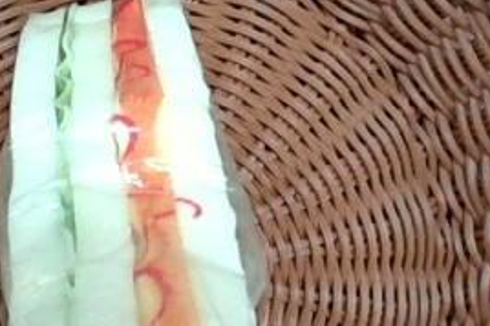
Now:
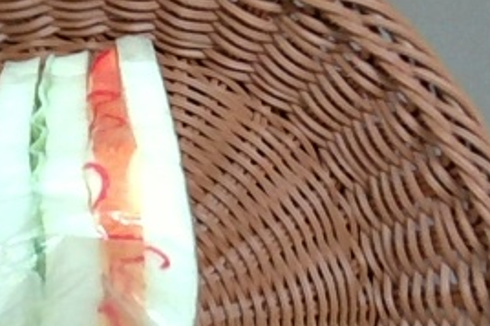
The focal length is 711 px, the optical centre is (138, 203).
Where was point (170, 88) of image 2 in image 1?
[236, 5]
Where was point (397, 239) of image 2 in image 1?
[485, 173]
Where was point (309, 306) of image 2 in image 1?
[385, 246]
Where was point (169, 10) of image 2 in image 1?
out of view
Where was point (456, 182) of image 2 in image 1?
out of view
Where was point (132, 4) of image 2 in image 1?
out of view
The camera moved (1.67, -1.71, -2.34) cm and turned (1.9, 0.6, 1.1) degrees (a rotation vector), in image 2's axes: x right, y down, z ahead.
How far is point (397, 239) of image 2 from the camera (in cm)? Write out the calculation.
In image 1: (485, 173)
Lens distortion: small
Corrected for the turn = (485, 173) rotated by (-1.9, -0.6, -1.1) degrees = (475, 190)
Parallax in x = 475 - 397 = 78 px
Pixels from centre = 475 - 138 = 337 px
Depth = (focal length * move right - pixels from centre * move ahead) / parallax = (711 * 1.67 - 337 * (-2.34)) / 78 = (1187.37 - (-788.58)) / 78 = 1975.95 / 78 = 25.3 cm
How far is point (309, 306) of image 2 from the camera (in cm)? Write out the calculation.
In image 1: (385, 246)
Lens distortion: small
Corrected for the turn = (385, 246) rotated by (-1.9, -0.6, -1.1) degrees = (378, 265)
Parallax in x = 378 - 309 = 69 px
Pixels from centre = 378 - 138 = 240 px
Depth = (focal length * move right - pixels from centre * move ahead) / parallax = (711 * 1.67 - 240 * (-2.34)) / 69 = (1187.37 - (-561.6)) / 69 = 1748.97 / 69 = 25.3 cm
